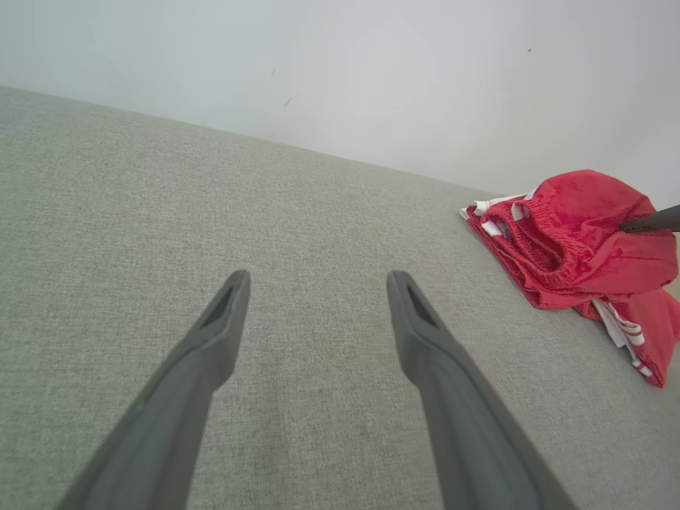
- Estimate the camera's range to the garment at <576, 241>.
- Around 336 mm
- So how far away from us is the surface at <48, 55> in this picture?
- Around 376 mm
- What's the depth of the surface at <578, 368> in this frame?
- Around 281 mm
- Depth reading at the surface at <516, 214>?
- Around 356 mm
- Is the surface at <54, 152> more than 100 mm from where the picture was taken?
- Yep
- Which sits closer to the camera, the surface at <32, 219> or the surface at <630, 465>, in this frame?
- The surface at <32, 219>
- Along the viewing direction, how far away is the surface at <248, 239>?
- Around 225 mm
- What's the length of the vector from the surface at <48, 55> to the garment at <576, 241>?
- Around 628 mm
